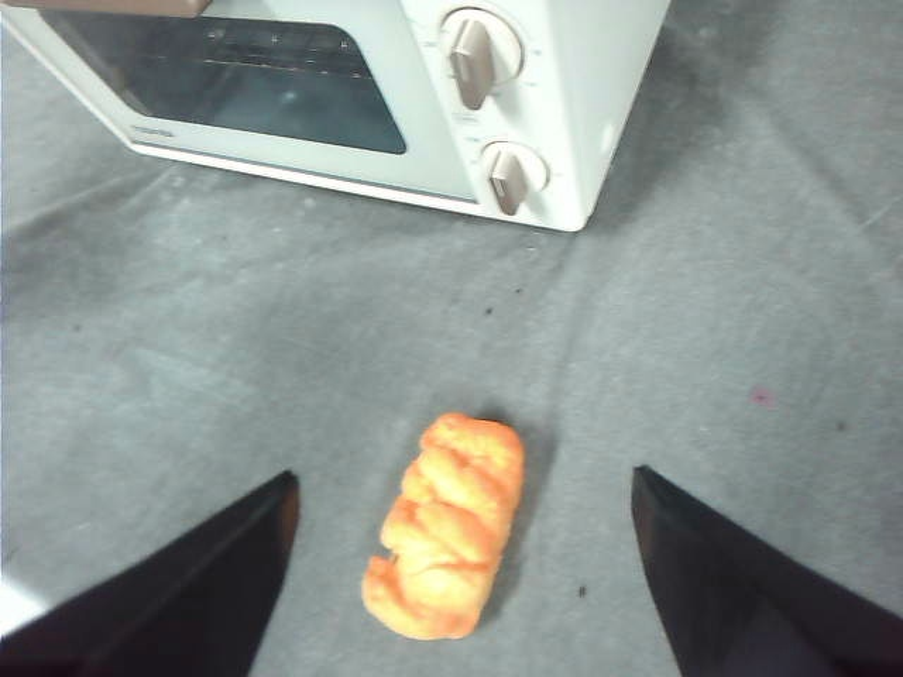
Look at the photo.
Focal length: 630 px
### Of the bread @ column 445, row 526 and the grey counter @ column 734, row 354, which sits deeper in the scene? Tell me briefly.
It's the grey counter.

### How far off is the oven @ column 425, row 99 from whoever took this picture? I need it in inches. Tell me briefly.
Its depth is about 12.3 inches.

### How much is the width of the bread @ column 445, row 526? I need it in inches. Tell me briefly.
Somewhere near 2.3 inches.

### What would the bread @ column 445, row 526 measure tip to tip? I need it in inches. Tell me briefly.
Estimated 4.1 inches.

